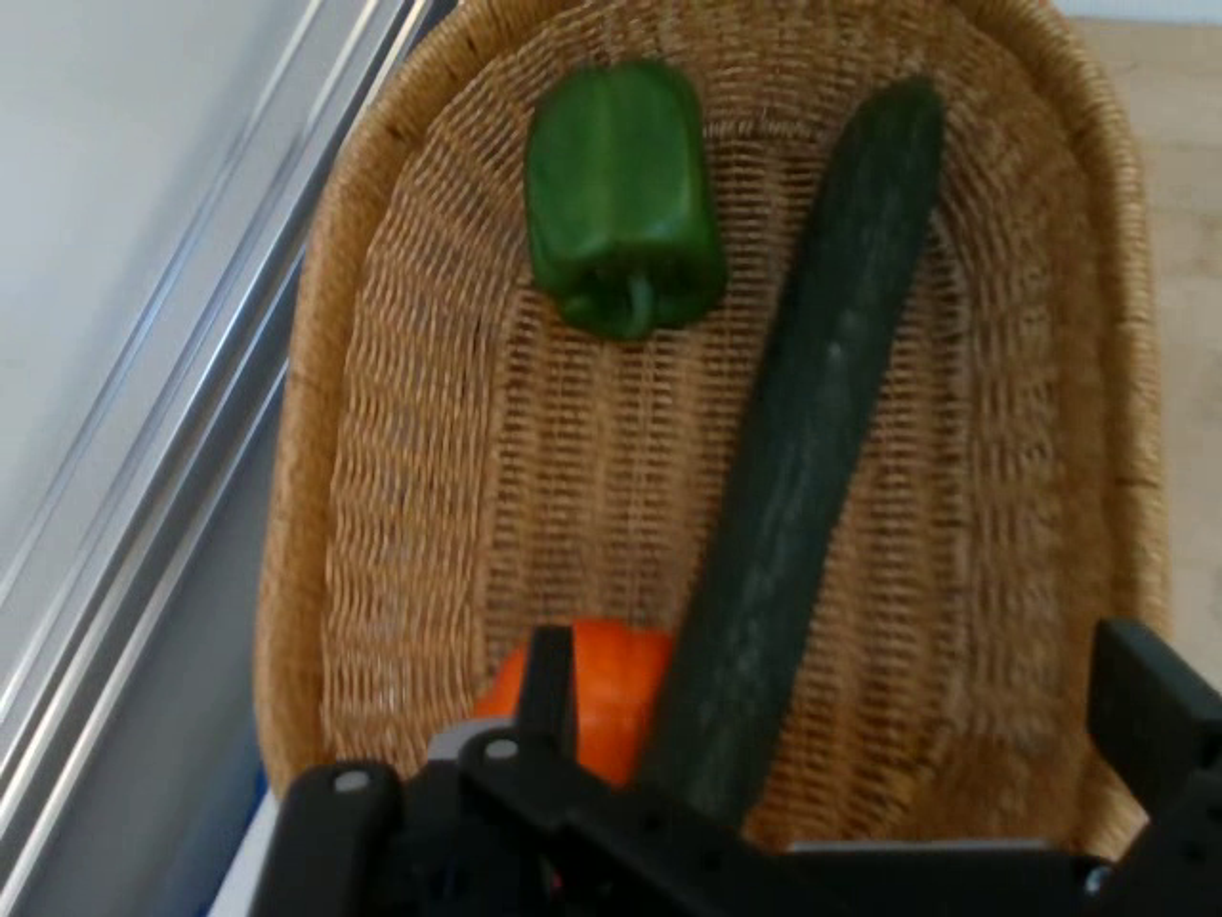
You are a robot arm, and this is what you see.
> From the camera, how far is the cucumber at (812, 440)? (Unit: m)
Roughly 0.346 m.
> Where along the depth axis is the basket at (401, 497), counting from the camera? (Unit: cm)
About 41.5 cm.
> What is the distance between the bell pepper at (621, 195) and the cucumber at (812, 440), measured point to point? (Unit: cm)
10.1 cm or so.
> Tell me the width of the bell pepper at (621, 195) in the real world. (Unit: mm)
The bell pepper at (621, 195): about 61 mm.
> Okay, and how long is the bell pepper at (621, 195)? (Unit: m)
Maybe 0.093 m.
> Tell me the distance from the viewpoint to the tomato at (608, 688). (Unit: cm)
Somewhere near 34.1 cm.
